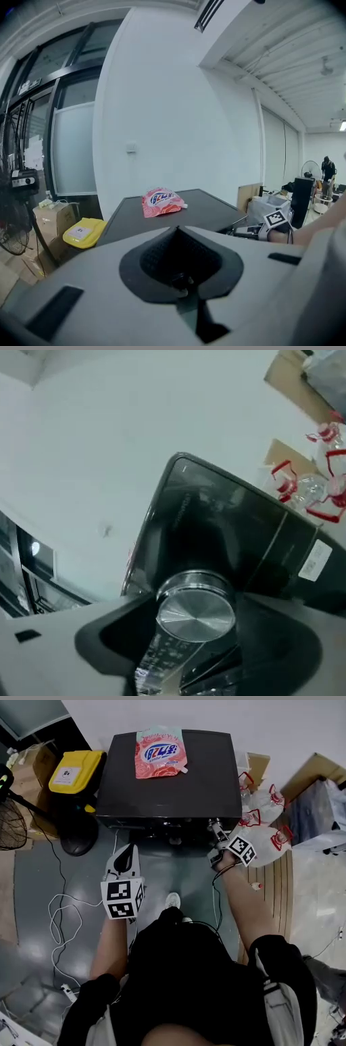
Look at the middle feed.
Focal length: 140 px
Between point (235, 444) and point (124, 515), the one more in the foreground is point (235, 444).
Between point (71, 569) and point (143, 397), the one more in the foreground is point (143, 397).
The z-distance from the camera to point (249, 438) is 26.5 in.
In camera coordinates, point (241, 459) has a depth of 28.1 in.
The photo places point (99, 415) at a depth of 28.3 in.
